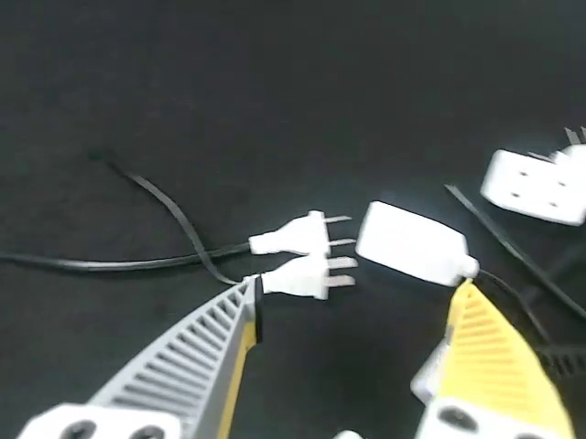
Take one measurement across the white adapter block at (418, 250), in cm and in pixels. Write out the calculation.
Actual size ≈ 3.2 cm
Edge pixels: (409, 275), (430, 219)
Size in pixels = √((430 − 409)² + (275 − 219)²) = 60 px
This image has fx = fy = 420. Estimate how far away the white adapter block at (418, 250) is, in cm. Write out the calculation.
Depth = focal length × actual size ÷ size in pixels = 420 × 3.2 ÷ 60 = 22.4 cm
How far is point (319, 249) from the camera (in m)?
0.21
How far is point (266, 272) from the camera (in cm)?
21.8
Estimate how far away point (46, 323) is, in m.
0.20
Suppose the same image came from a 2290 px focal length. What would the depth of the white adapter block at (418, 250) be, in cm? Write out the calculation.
Depth = focal length × actual size ÷ size in pixels = 2290 × 3.2 ÷ 60 = 122.1 cm
